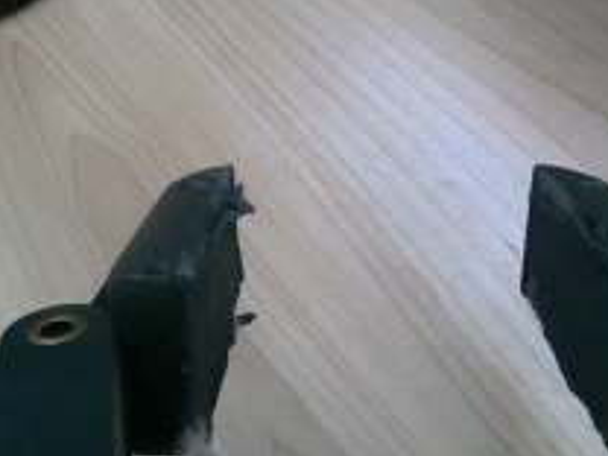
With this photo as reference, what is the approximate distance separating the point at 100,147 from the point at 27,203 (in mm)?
31

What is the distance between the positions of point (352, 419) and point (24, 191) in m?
0.138

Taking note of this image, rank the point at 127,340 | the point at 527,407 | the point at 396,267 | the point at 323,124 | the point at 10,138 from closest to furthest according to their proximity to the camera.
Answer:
the point at 127,340
the point at 527,407
the point at 396,267
the point at 323,124
the point at 10,138

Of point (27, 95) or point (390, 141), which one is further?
point (27, 95)

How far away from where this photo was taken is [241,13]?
225 mm

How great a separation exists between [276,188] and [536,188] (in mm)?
110

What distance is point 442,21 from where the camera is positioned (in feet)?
0.655

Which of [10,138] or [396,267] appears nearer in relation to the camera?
[396,267]

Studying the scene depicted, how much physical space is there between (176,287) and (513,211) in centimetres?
12.3

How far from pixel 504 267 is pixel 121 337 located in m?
0.119

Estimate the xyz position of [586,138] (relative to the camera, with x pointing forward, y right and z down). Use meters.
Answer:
(0.173, 0.079, -0.025)

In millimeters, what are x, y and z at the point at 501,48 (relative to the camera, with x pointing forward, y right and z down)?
(190, 61, -56)

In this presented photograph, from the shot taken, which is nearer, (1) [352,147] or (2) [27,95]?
(1) [352,147]

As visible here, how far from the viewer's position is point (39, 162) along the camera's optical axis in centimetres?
22.7

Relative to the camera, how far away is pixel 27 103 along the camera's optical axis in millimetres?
239

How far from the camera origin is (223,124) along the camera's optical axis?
0.688 ft

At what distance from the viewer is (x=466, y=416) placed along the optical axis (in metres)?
0.158

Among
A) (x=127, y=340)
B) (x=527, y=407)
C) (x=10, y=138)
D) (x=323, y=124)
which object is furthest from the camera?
(x=10, y=138)

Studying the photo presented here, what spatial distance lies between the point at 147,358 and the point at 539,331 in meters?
0.116

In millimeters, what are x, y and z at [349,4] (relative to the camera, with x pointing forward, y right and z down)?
(213, 16, -77)

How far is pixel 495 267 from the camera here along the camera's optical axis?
168 millimetres

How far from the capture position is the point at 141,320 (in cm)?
7.3

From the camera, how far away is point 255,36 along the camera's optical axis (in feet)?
0.719
